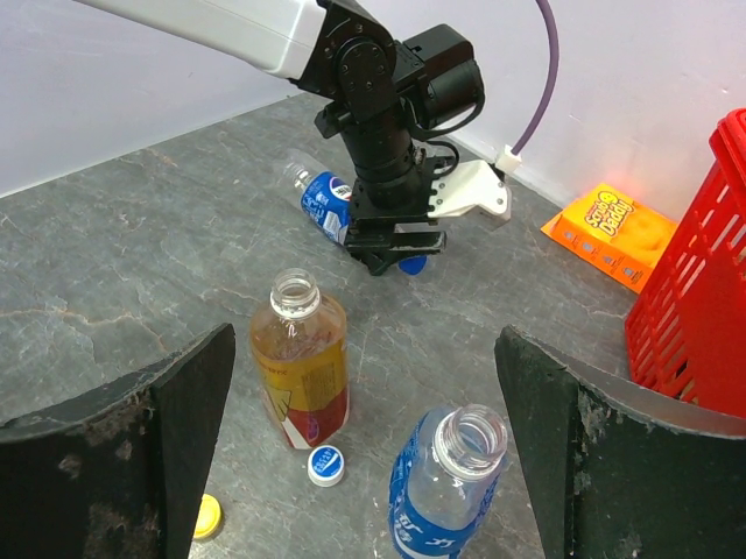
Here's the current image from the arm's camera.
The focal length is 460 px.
To push the blue cap at pixel (x=413, y=268) toward the yellow cap at pixel (x=211, y=515), should I put my hand on the right or left side of the blue cap at pixel (x=413, y=268), as seen from the camera?
Right.
Coming at the yellow cap at pixel (x=211, y=515) from the side opposite the blue cap at pixel (x=413, y=268): is that the left or right in the camera image?
Left.
If your eyes travel up the frame, which of the yellow cap at pixel (x=211, y=515) or the blue cap at pixel (x=413, y=268) is the final one they meet?
The blue cap.
With fake shallow focus locked on the nearest part of the scene, which of the yellow cap at pixel (x=211, y=515) or the blue cap at pixel (x=413, y=268) would look crisper?
The yellow cap.
